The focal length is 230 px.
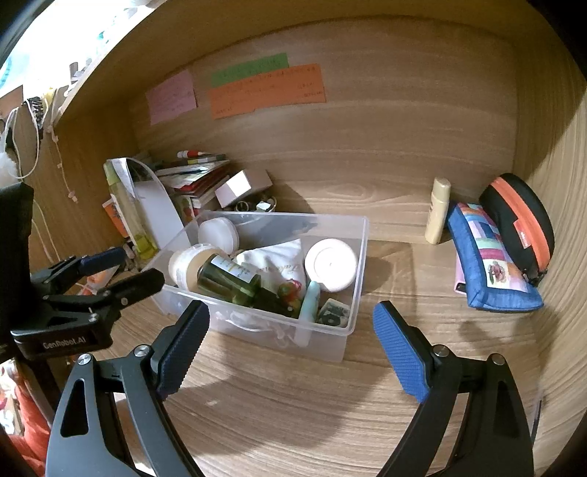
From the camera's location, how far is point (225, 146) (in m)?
0.38

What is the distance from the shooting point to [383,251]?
31.9 cm

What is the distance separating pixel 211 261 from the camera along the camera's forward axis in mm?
200

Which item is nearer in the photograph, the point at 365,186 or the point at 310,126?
the point at 310,126

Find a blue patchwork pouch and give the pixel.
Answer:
(488, 268)

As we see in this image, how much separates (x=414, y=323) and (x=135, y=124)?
2.191 feet

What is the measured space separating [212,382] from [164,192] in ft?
0.91

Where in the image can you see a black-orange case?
(521,220)

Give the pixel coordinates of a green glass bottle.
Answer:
(227, 280)

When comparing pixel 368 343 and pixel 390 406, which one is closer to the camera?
pixel 390 406

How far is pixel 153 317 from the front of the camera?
280 millimetres

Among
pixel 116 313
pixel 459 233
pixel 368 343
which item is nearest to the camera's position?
pixel 116 313

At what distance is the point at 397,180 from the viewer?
320mm

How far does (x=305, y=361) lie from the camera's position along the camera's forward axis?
8.20 inches

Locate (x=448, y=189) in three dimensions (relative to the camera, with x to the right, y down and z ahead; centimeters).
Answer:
(21.4, -7.5, 24.6)

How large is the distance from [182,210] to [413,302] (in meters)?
0.38

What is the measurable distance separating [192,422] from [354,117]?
43.1 centimetres

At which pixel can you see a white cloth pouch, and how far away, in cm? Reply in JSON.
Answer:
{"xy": [279, 260], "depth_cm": 24.7}

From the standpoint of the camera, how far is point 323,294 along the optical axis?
266 millimetres

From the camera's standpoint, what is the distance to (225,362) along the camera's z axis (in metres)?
0.22

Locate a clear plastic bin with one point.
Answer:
(361, 257)

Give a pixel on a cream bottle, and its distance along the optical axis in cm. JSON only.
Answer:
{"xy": [438, 211], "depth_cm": 26.9}

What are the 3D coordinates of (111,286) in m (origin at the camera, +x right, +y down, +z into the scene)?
(-0.115, 0.027, 0.111)
